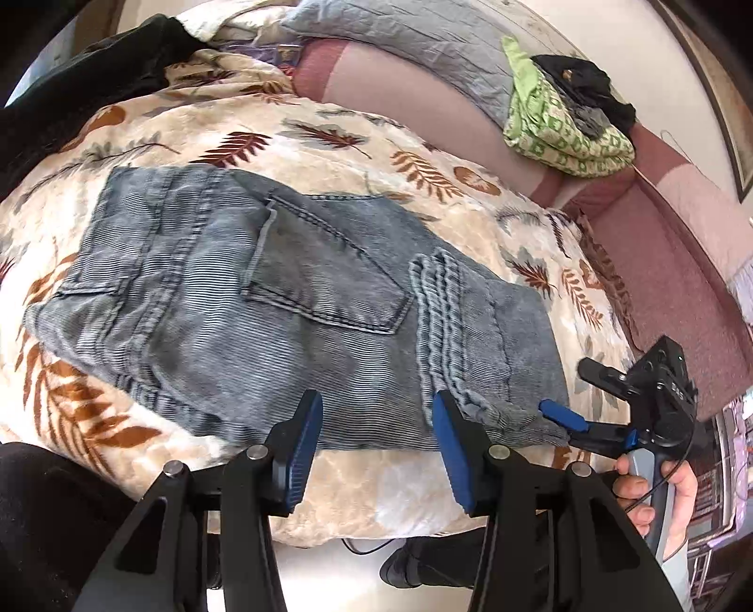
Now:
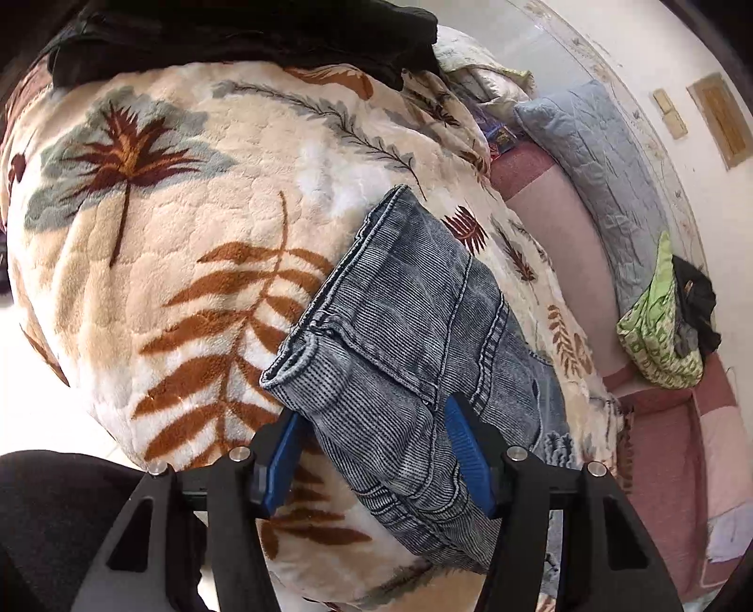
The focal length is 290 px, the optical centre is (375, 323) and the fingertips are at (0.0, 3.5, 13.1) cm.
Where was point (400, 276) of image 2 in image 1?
[105, 227]
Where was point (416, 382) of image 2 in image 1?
[104, 284]
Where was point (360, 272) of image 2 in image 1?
[85, 245]
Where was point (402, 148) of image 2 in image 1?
[150, 134]
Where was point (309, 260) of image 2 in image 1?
[67, 261]
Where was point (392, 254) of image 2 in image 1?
[104, 217]
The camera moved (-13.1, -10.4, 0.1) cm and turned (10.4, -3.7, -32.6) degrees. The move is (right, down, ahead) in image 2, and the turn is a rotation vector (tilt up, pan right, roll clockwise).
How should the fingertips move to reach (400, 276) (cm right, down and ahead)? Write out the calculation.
In image 1: (105, 227)
Lens distortion: too large to triangulate
Estimated depth: about 15.4 cm
Right of the camera = (x - centre x) * depth / focal length = (400 - 375) * 15.4 / 290 = 1.3 cm
Down from the camera = (y - centre y) * depth / focal length = (276 - 323) * 15.4 / 290 = -2.5 cm
From the fingertips = (right, down, depth) - fingertips = (1.3, -2.5, 15.4) - (0.0, 3.5, 13.1) = (1.3, -6.0, 2.3) cm
Between the fingers? no
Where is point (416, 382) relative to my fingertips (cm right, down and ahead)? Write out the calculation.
In image 1: (104, 284)
Lens distortion: too large to triangulate
Estimated depth: about 13.1 cm
Right of the camera = (x - centre x) * depth / focal length = (416 - 375) * 13.1 / 290 = 1.9 cm
Down from the camera = (y - centre y) * depth / focal length = (382 - 323) * 13.1 / 290 = 2.7 cm
From the fingertips = (right, down, depth) - fingertips = (1.9, 2.7, 13.1) - (0.0, 3.5, 13.1) = (1.9, -0.8, 0.0) cm
Between the fingers? yes
